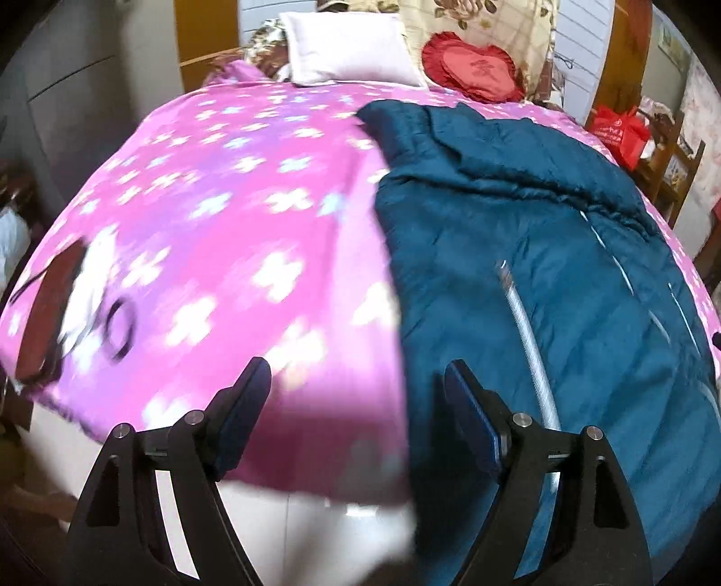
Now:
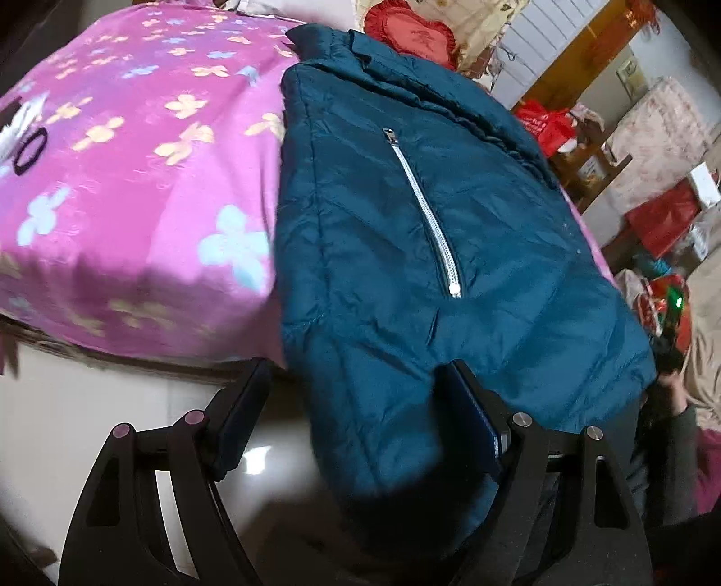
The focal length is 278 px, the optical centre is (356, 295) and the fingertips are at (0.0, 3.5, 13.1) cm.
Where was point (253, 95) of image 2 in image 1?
[349, 242]
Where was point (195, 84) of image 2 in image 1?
[278, 228]
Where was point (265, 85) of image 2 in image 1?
[357, 216]
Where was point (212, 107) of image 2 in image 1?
[309, 278]
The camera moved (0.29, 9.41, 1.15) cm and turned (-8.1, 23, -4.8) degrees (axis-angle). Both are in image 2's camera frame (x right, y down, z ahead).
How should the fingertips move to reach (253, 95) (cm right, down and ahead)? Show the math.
Match in image 1: (349, 242)
Lens distortion: too large to triangulate
Depth by eye ~ 17.9 cm
Right of the camera ~ -8.7 cm
Down from the camera ~ -17.0 cm
From the fingertips = (right, down, depth) - fingertips = (-8.7, -17.0, 17.9) - (0.0, 3.5, 13.1) = (-8.7, -20.5, 4.8) cm
Would closing now pinch that exact spot? no
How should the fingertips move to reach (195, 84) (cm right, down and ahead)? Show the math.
Match in image 1: (278, 228)
Lens distortion: too large to triangulate
Depth by eye ~ 16.0 cm
Right of the camera ~ -14.2 cm
Down from the camera ~ -18.6 cm
From the fingertips = (right, down, depth) - fingertips = (-14.2, -18.6, 16.0) - (0.0, 3.5, 13.1) = (-14.2, -22.1, 2.9) cm
Would closing now pinch that exact spot? no
